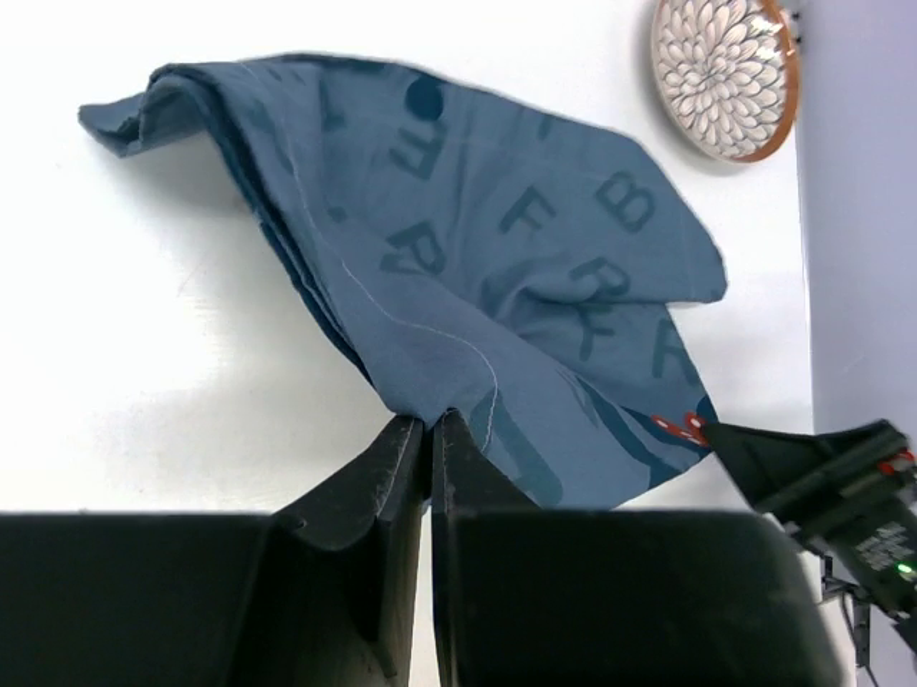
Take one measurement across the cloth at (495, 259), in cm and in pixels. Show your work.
Physical size ≈ 45.2 cm
Endpoints: (276, 58), (705, 452)
Size in pixels = sqrt((705 - 276)^2 + (452 - 58)^2) = 582 px
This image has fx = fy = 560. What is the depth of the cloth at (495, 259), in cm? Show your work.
Depth = focal length * physical size / size in pixels = 560 * 45.2 / 582 = 43.5 cm
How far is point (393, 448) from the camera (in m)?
0.107
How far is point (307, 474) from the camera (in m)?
0.416
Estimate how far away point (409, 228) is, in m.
0.445
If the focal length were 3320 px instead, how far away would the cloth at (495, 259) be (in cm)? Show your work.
Depth = focal length * physical size / size in pixels = 3320 * 45.2 / 582 = 257.8 cm
